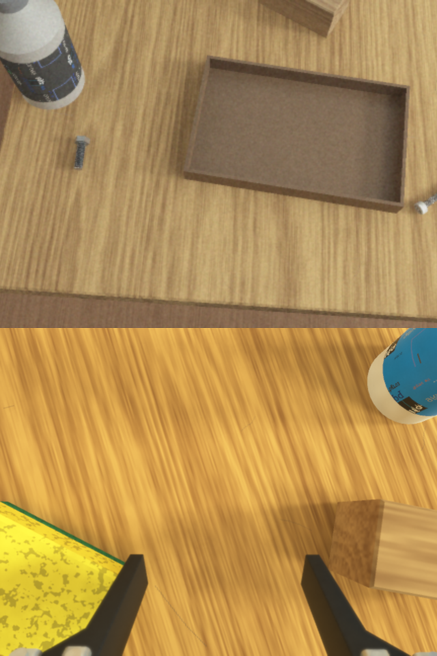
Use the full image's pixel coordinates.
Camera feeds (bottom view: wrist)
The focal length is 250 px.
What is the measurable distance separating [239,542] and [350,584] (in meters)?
0.078

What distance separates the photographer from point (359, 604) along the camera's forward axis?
6.41 inches

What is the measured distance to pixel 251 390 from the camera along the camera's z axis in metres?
0.169

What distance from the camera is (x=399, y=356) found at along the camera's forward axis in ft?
0.484

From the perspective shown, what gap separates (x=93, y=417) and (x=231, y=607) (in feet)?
0.489

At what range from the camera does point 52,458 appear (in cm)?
15.6

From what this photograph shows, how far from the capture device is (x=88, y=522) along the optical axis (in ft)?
0.507

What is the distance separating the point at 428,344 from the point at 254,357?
0.312 ft

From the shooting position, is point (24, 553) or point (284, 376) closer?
point (24, 553)

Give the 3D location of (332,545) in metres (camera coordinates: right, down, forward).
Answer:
(0.074, 0.035, 0.162)

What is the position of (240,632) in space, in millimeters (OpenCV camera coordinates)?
(14, 87, 156)

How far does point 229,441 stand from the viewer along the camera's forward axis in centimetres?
16.5

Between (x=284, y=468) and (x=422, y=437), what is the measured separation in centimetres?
10.2

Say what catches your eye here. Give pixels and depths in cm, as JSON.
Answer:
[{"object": "block", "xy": [386, 546], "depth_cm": 12.3}, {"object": "sponge", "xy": [47, 581], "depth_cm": 12.5}]

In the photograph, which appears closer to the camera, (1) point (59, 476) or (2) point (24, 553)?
(2) point (24, 553)

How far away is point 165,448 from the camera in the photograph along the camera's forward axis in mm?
162

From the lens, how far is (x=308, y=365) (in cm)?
17.3
